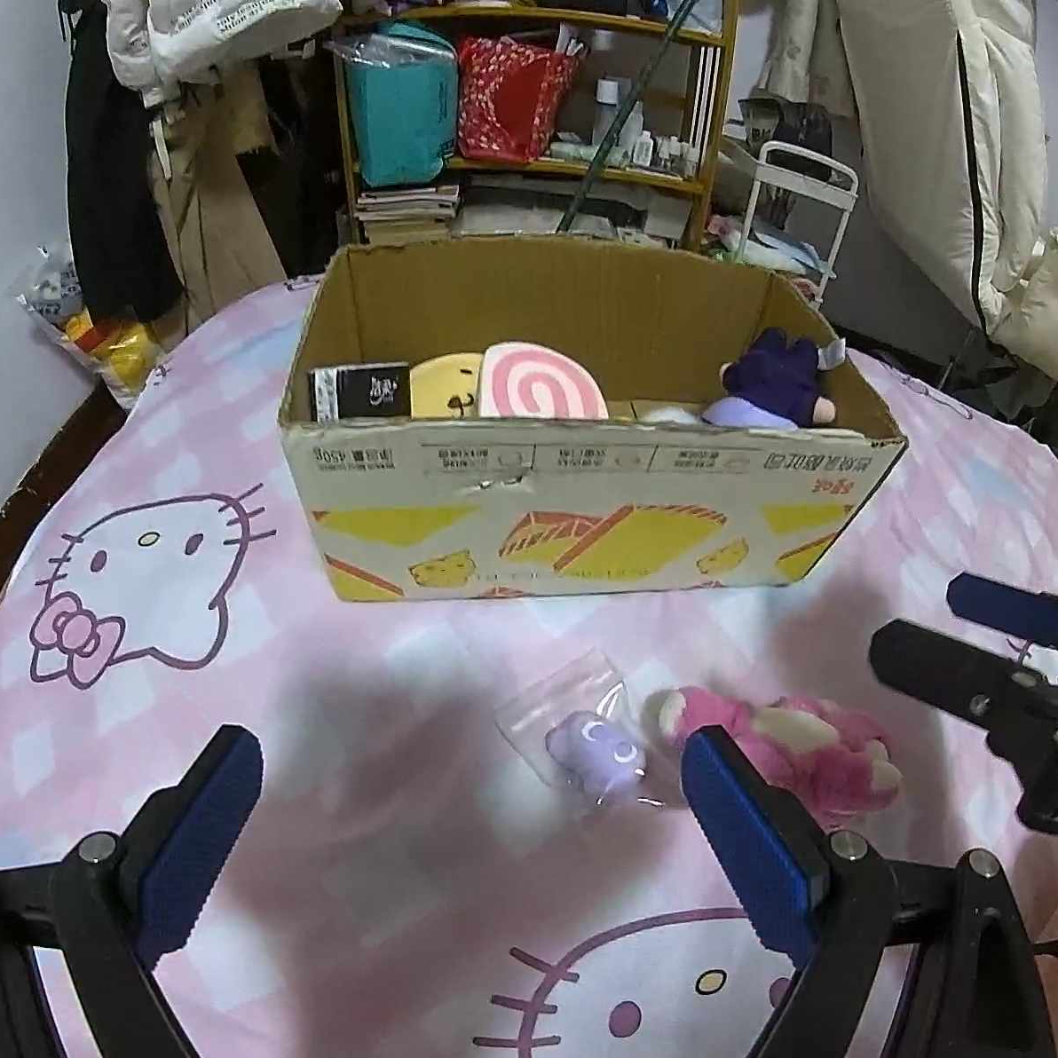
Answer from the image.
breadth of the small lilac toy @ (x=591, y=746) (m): 0.028
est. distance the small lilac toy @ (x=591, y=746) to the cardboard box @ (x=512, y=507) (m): 0.100
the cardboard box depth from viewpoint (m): 0.194
